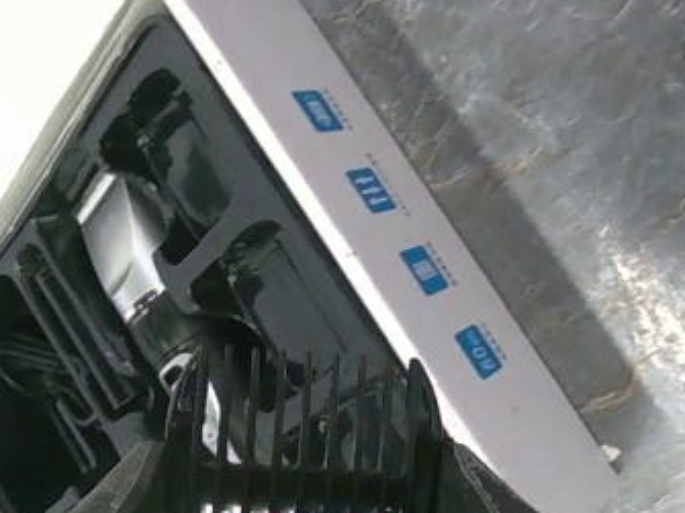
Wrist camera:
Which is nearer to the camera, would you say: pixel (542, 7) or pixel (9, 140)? pixel (542, 7)
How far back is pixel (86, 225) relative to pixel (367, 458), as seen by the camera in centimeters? about 16.7cm
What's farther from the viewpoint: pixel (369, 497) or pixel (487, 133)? pixel (487, 133)
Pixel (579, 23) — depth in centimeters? about 23.5cm
